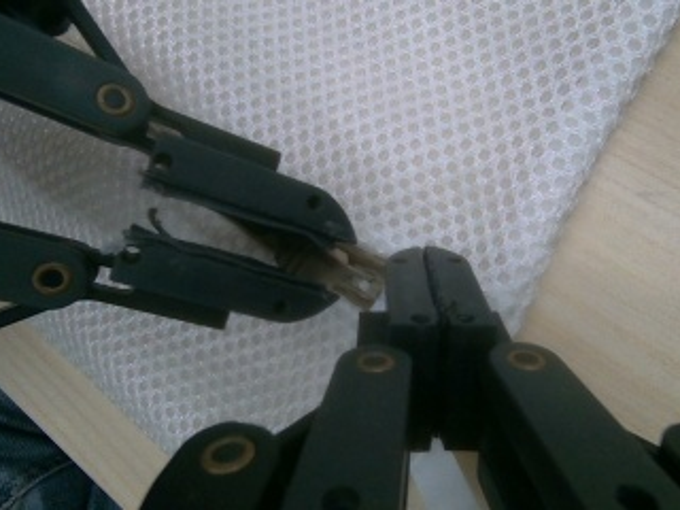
Operator: How far from the camera would you say the spot at <332, 156> is?
Robot: It's about 116 mm away.
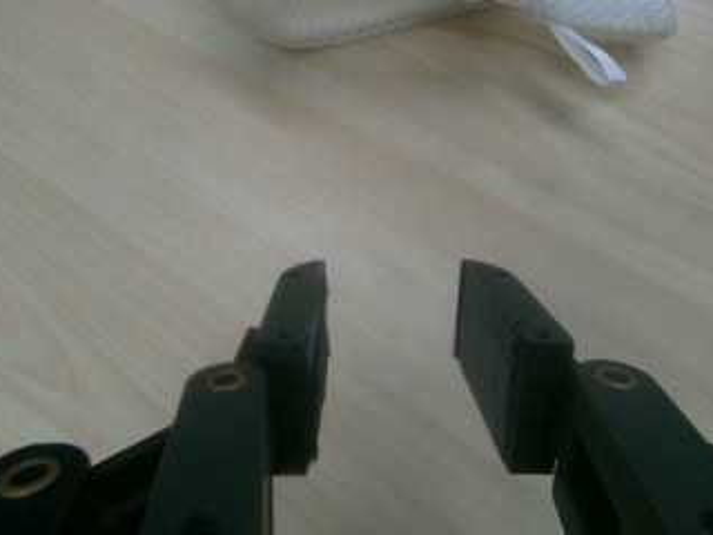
Operator: How far from the camera would you say the spot at <344, 458> is?
Robot: It's about 137 mm away.
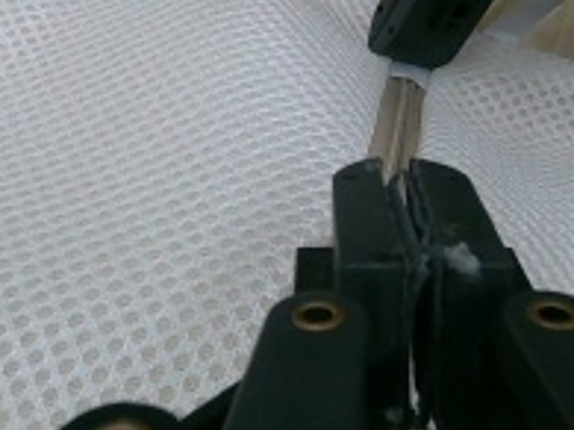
Operator: How far from the camera would you say the spot at <166, 301> is?
Robot: It's about 150 mm away.
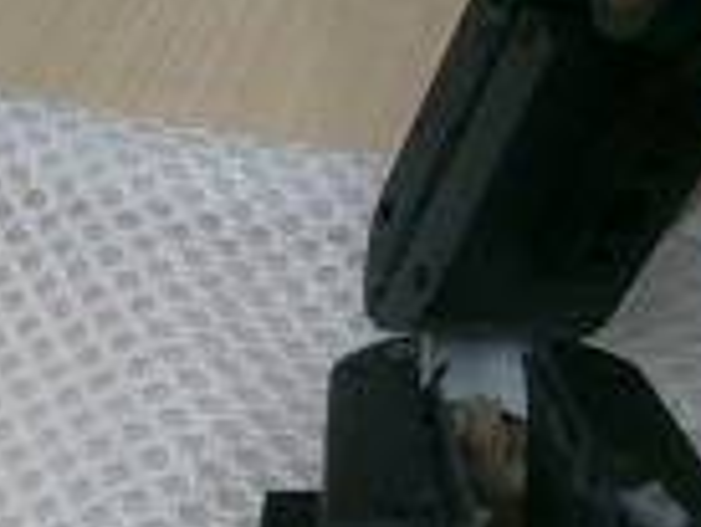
Operator: How far from the camera would you say the spot at <488, 23> is?
Robot: It's about 104 mm away.
